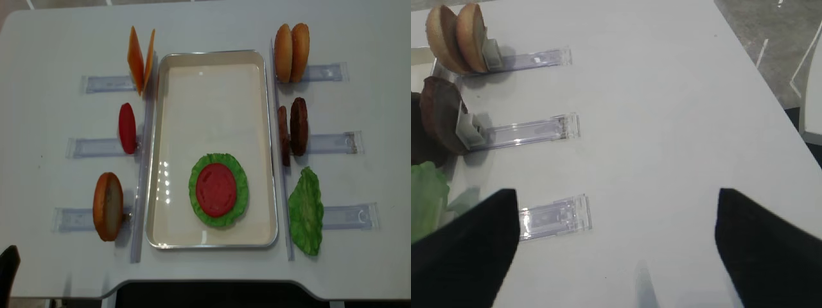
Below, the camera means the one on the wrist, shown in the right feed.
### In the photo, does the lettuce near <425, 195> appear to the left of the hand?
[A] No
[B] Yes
[B] Yes

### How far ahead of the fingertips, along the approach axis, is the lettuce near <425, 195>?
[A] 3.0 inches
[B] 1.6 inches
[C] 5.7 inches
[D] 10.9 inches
[C] 5.7 inches

